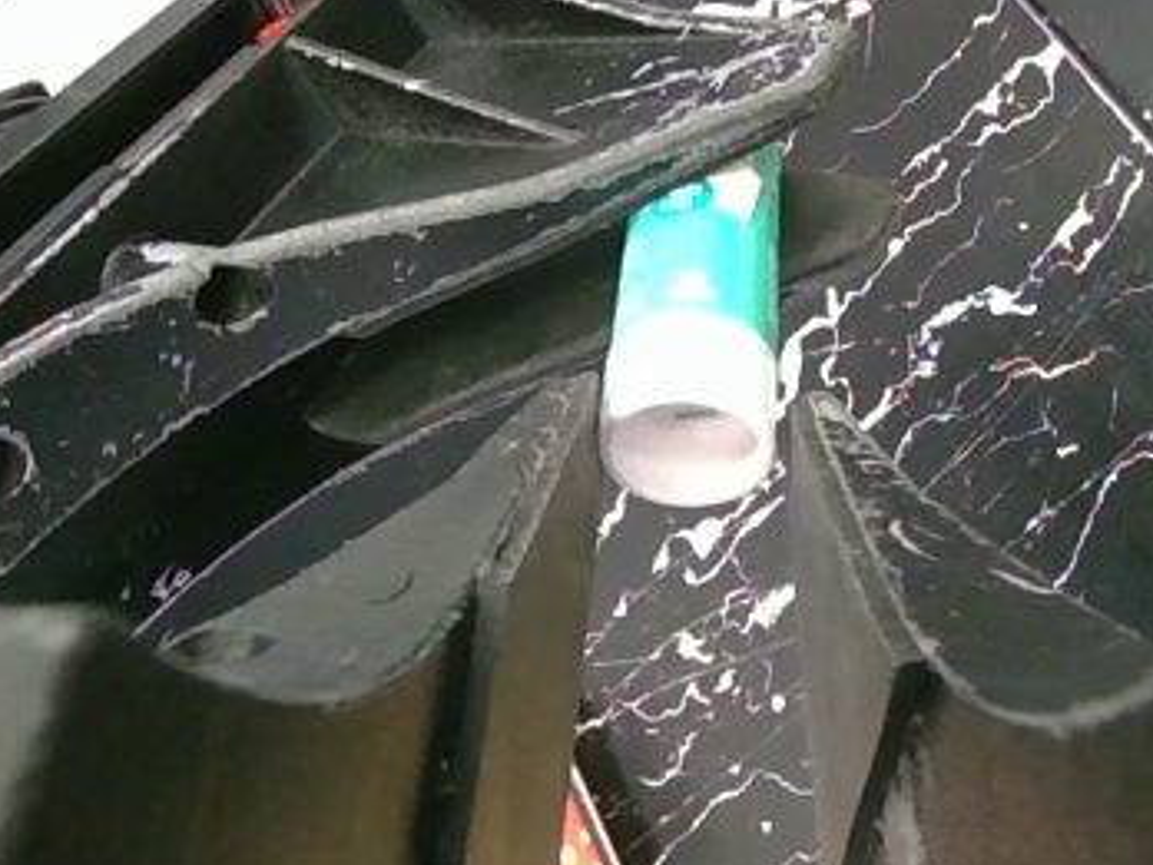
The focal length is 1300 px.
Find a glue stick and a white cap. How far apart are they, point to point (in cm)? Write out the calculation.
Glue stick: pixel (700, 299), depth ≈ 14.3 cm
White cap: pixel (687, 442), depth ≈ 13.9 cm
Difference across the image ≈ 1.5 cm
Depth difference = 14.3 - 13.9 = 0.4 cm
Distance = sqrt(difference across the image^2 + depth difference^2) = sqrt(1.5^2 + 0.4^2) = 1.6 cm
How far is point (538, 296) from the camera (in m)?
0.180
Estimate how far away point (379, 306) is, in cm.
16.0
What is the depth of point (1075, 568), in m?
0.450
